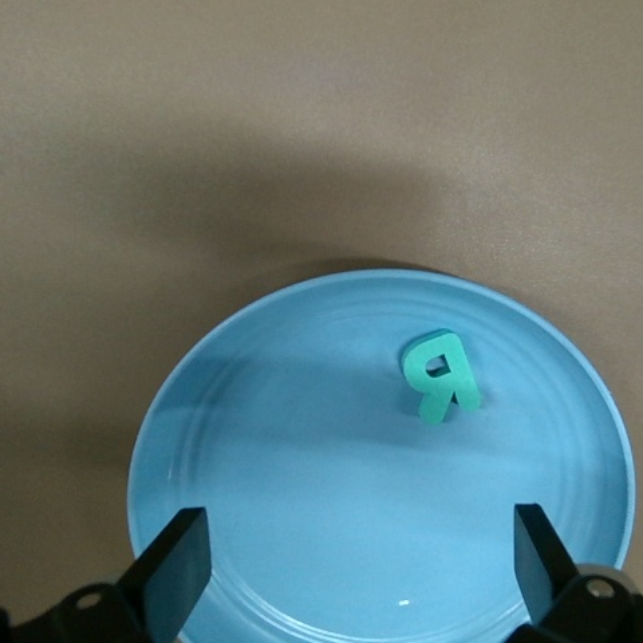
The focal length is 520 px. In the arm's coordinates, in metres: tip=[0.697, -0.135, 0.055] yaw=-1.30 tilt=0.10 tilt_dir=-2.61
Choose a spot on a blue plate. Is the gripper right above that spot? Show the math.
Blue plate: pixel (275, 497)
Spot straight below the gripper: (366, 441)
Gap right in the image ≈ -0.039 m
Gap up in the image ≈ -0.024 m
Image right, in the arm's axes = (cos(yaw), sin(yaw)) = (cos(-1.30), sin(-1.30)) = (0.267, -0.964)
Image up, in the arm's axes = (-sin(yaw), cos(yaw)) = (0.964, 0.267)
Move = gap right × image right + gap up × image up = -0.039 × (0.267, -0.964) + (-0.024) × (0.964, 0.267) = (-0.034, 0.031) m
Goal = tip + move = (0.697, -0.135) + (-0.034, 0.031) = (0.663, -0.104) m
Distance to move = √((-0.034)² + 0.031²) = 0.046 m
Lined up (within 0.02 m)? 0.046 ≥ 0.02, so no
